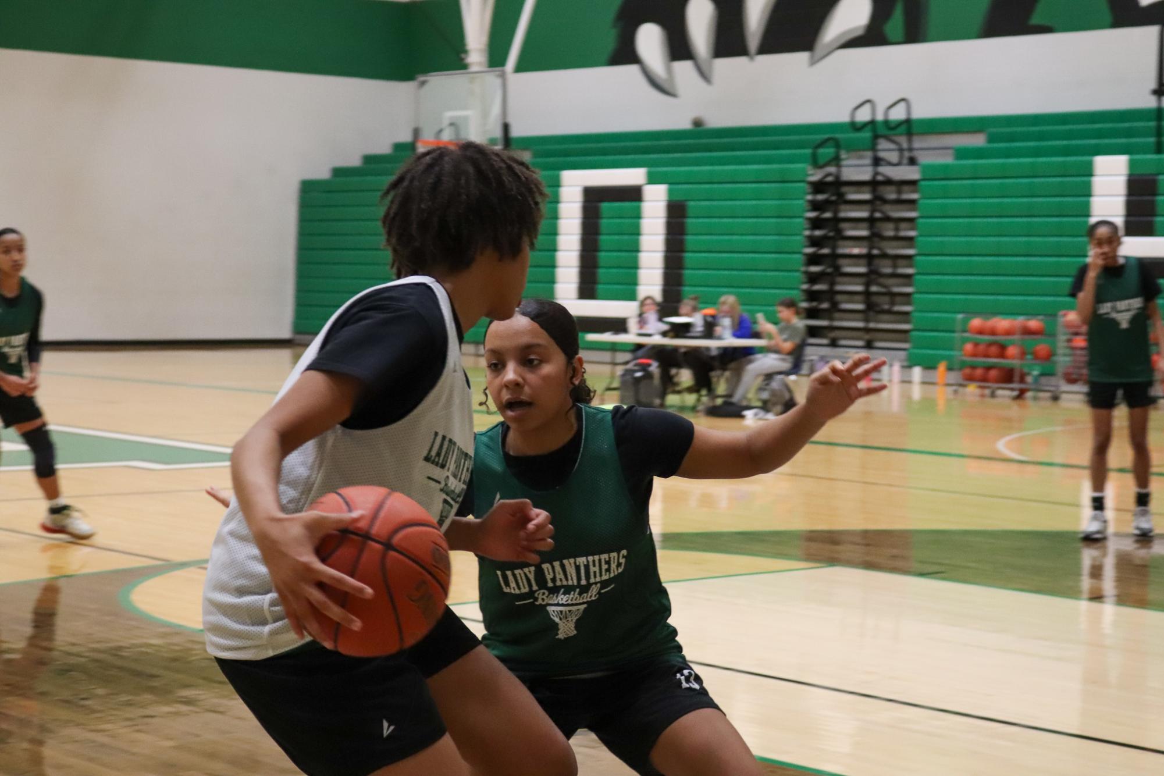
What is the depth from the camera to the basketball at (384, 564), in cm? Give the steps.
Opposite edges: (377, 486), (377, 657)
Real span across the view ≈ 25.4 cm
Span in the image = 657 − 486 = 171 px
Focal length ≈ 1440 px
Depth = focal length × real span ÷ span in the image = 1440 × 25.4 ÷ 171 = 213.9 cm
